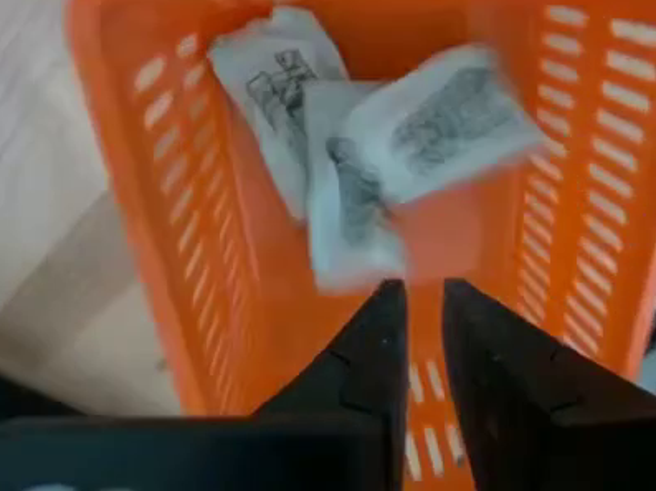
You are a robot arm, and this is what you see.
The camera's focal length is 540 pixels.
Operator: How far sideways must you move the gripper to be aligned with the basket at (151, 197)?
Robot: 4.9 centimeters left
